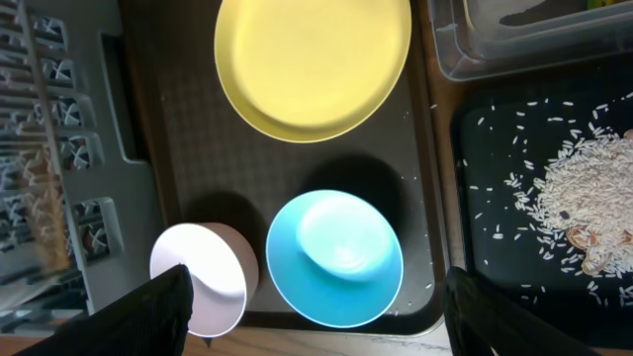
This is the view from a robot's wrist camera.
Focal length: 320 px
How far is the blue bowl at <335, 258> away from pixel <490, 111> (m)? 0.19
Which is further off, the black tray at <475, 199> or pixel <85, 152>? pixel <85, 152>
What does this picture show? A view from above of yellow, light blue and pale pink dishes on a dark surface, with a grey rack on the left and a black tray holding scattered white grain-like pieces on the right.
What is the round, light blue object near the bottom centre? It is a bowl.
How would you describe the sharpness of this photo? Slightly soft and blurry
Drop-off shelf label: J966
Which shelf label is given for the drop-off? The drop-off shelf label is J966.
